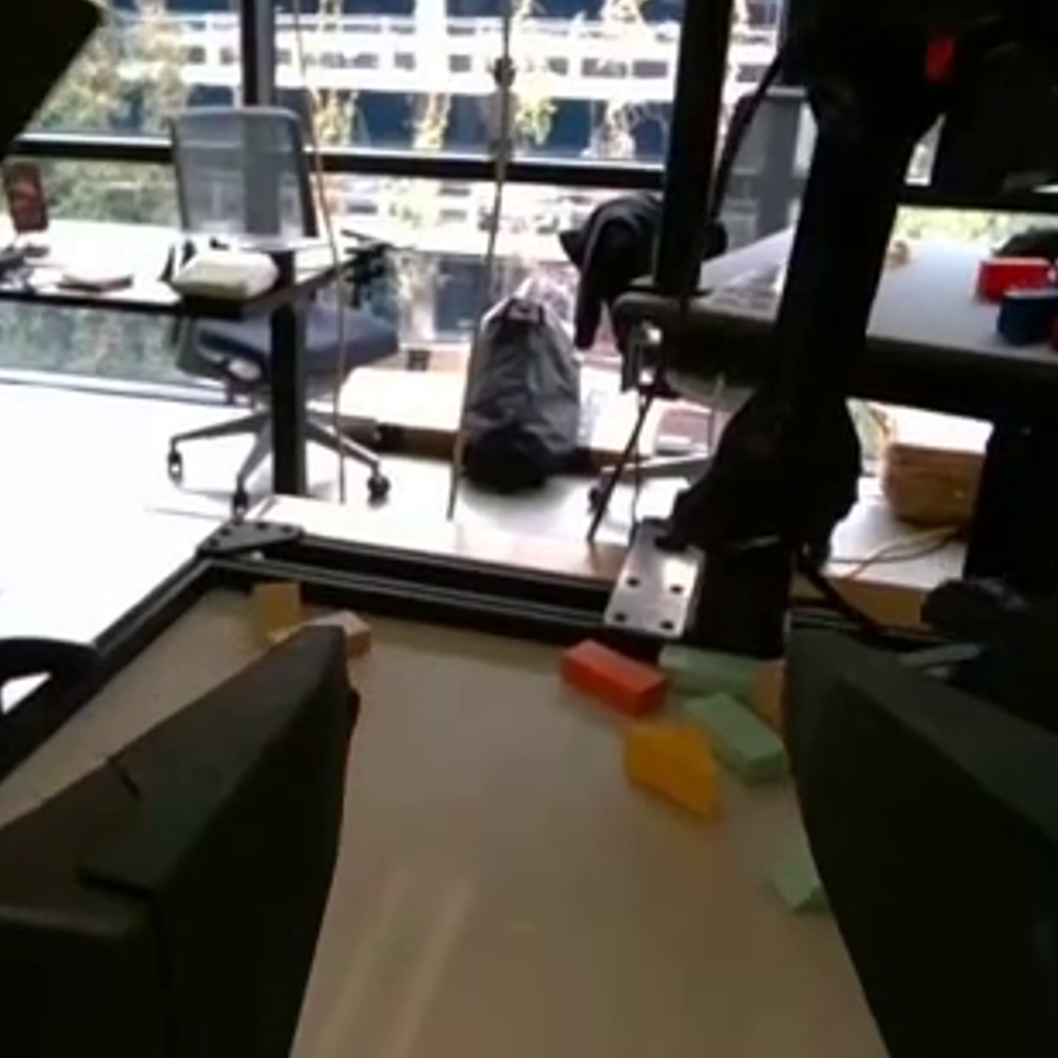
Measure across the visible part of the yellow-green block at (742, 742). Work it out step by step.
Real span ≈ 6.2 cm
Opposite edges: (698, 698), (778, 778)
Apparent span = √((778 - 698)² + (778 - 698)²) = 113 px
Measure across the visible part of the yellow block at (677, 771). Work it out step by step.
Real span ≈ 4.8 cm
Opposite edges: (626, 771), (716, 771)
Apparent span = 716 - 626 = 90 px
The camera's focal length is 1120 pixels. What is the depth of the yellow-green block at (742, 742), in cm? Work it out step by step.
Depth = focal length × real span / apparent span = 1120 × 6.2 / 113 = 61.5 cm
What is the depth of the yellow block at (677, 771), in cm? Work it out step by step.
Depth = focal length × real span / apparent span = 1120 × 4.8 / 90 = 59.7 cm
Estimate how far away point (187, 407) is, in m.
3.669
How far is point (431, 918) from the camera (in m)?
0.499
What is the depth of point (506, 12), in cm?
326.2
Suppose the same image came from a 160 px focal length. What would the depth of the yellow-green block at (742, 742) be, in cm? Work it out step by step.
Depth = focal length × real span / apparent span = 160 × 6.2 / 113 = 8.8 cm
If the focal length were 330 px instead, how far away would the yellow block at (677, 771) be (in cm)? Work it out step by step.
Depth = focal length × real span / apparent span = 330 × 4.8 / 90 = 17.6 cm
